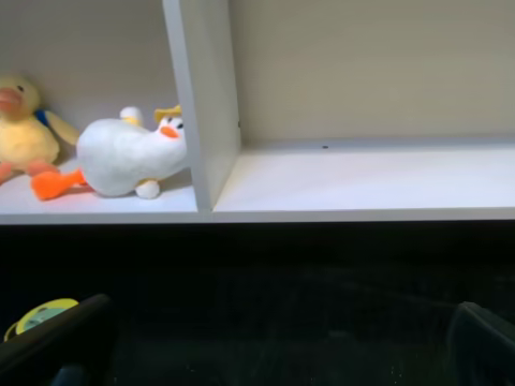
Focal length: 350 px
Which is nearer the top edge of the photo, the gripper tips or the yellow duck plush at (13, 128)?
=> The yellow duck plush at (13, 128).
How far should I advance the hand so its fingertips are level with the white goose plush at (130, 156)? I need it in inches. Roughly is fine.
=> 9 in.
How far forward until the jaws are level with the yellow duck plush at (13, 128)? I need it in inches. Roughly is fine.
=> 12 in.
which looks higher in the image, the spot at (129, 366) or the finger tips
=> The finger tips.
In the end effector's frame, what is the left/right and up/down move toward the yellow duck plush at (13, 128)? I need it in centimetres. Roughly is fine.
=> 31 cm to the left and 5 cm down.
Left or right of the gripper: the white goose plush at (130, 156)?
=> Left.
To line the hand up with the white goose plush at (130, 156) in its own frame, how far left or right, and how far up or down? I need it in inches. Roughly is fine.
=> 6 in to the left and 2 in down.
